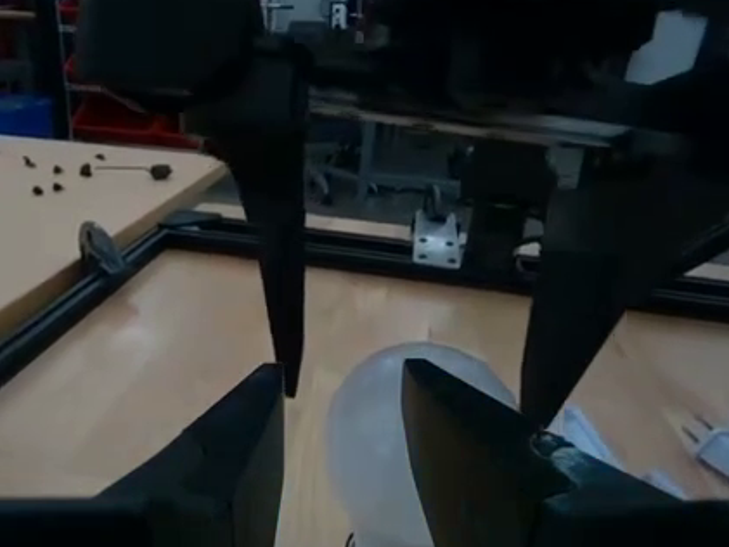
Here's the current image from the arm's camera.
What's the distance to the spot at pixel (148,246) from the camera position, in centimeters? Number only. 58.8
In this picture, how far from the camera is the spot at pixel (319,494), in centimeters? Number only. 32.0
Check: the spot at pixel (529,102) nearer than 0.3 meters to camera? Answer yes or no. yes
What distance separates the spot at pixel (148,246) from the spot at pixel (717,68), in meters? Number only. 0.545
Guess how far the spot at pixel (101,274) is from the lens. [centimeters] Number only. 51.3
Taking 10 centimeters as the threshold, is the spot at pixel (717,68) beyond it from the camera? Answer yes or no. yes
